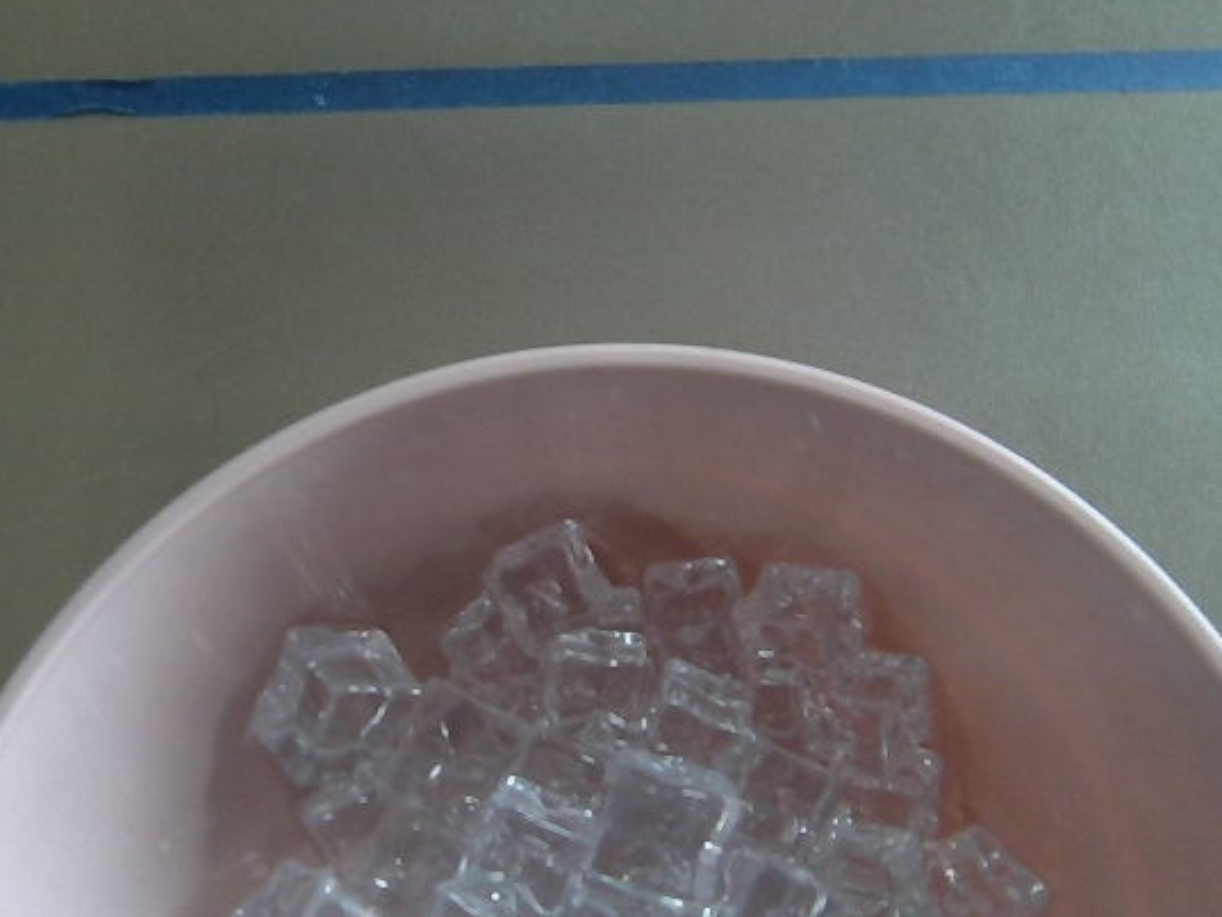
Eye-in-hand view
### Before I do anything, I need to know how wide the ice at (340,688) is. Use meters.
0.026 m.

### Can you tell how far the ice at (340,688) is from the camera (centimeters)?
20.1 cm.

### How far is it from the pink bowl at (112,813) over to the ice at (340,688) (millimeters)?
45 mm.

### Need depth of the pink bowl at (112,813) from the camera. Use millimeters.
179 mm.

